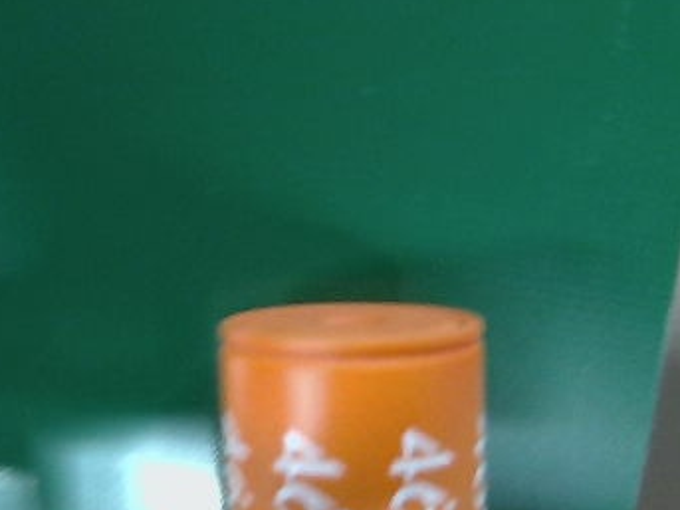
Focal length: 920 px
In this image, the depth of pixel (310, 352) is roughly 0.15 meters.
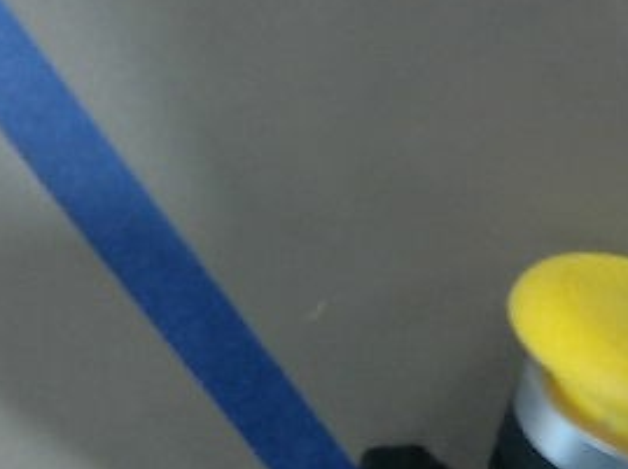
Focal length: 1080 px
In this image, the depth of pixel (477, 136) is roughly 0.14 meters.
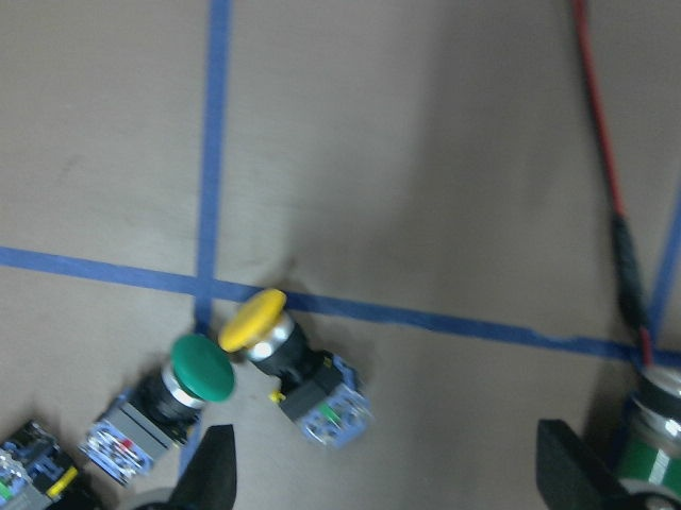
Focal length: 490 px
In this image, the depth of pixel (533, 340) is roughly 0.27 meters.
